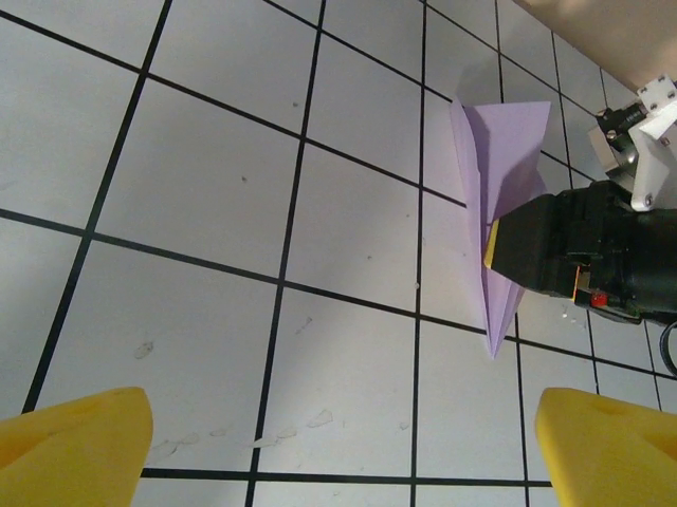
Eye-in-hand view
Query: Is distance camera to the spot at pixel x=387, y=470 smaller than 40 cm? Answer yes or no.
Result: Yes.
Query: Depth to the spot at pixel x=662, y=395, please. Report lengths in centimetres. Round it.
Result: 41
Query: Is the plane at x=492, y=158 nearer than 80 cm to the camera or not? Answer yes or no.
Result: Yes.
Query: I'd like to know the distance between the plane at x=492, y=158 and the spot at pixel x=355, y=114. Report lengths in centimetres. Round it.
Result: 14
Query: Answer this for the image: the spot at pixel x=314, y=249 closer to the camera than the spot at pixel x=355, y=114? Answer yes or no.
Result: Yes.
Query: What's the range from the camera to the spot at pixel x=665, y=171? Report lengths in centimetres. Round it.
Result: 24
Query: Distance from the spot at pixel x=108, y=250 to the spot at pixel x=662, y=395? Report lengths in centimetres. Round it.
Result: 50
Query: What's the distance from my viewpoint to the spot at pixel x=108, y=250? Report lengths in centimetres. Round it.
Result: 20
